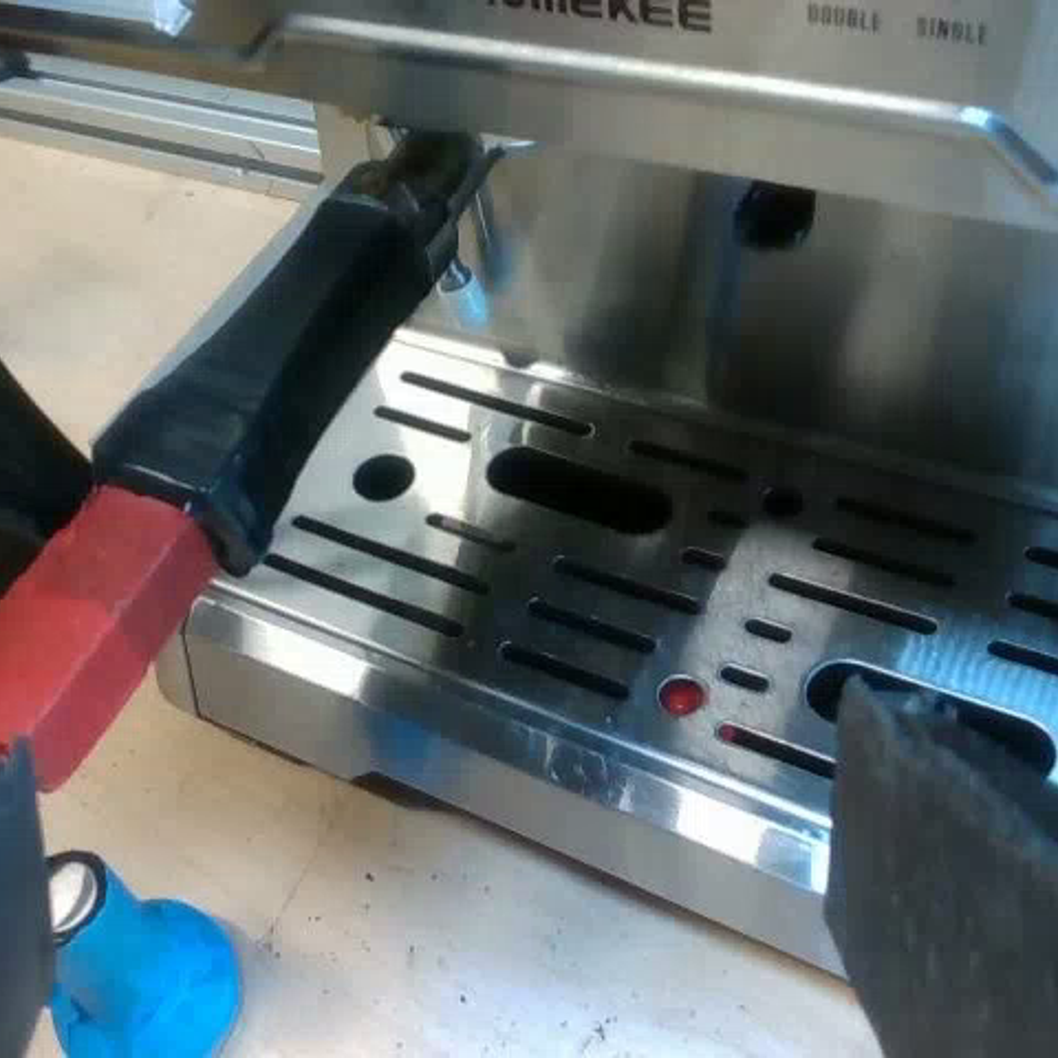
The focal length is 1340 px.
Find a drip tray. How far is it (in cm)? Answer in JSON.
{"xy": [576, 611], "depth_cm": 35.8}
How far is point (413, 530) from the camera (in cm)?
38.7
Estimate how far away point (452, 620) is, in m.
0.365
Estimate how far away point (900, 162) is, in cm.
17.5
